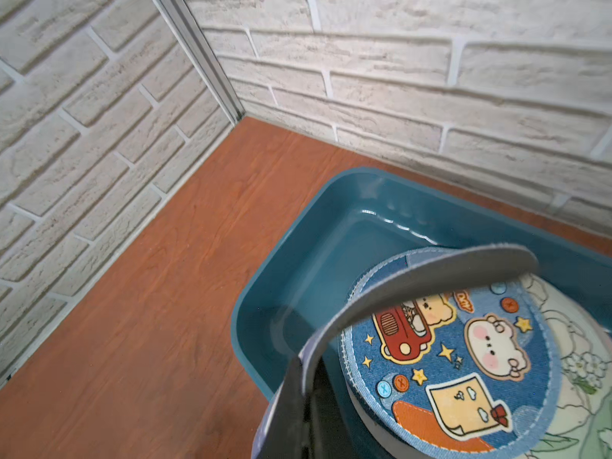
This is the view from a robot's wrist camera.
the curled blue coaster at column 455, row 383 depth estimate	9.2 inches
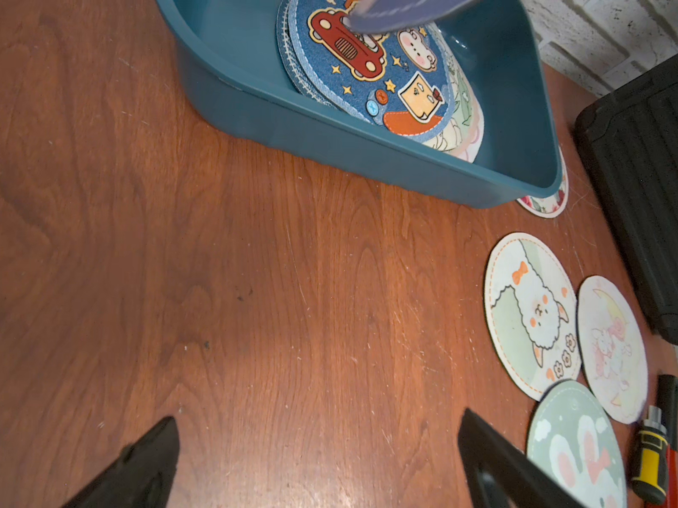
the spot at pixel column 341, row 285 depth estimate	9.0 inches
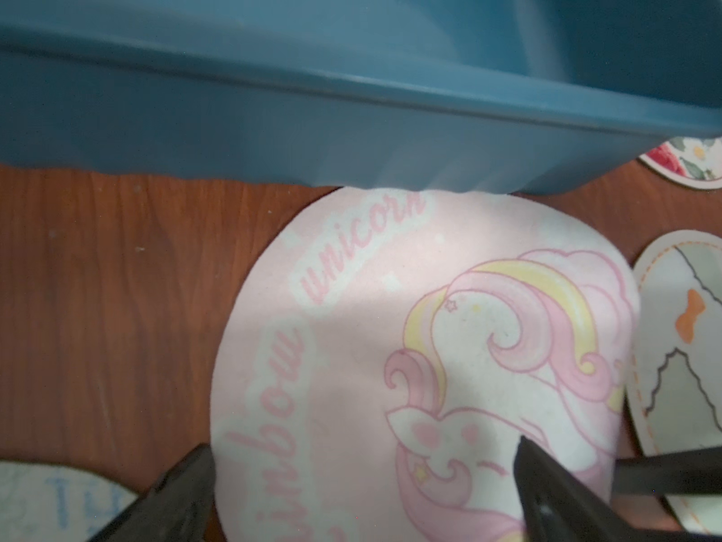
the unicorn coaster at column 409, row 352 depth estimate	4.8 inches
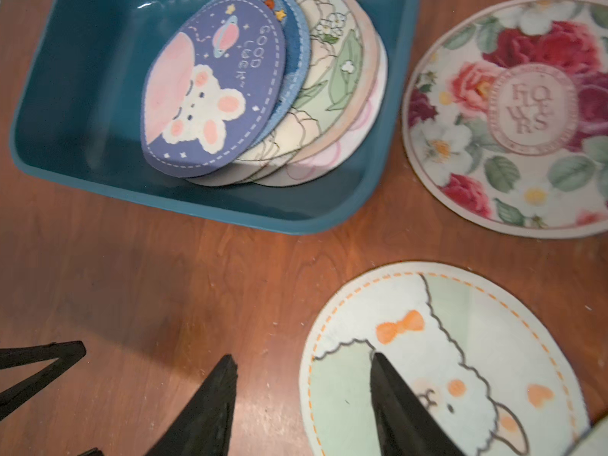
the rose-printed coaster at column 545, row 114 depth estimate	7.1 inches
